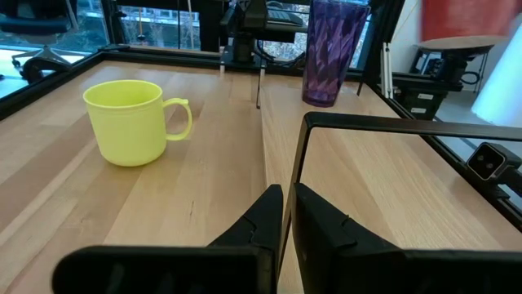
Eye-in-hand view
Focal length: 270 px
- What distance along the pointing axis separates the jaws from the translucent purple tumbler at (338, 17) in inches?
= 13.4
- Align with the translucent purple tumbler at (338, 17): left or right?
= right
- Should the gripper go up or down in the onboard camera view so it's aimed squarely at the translucent purple tumbler at (338, 17)?
= up
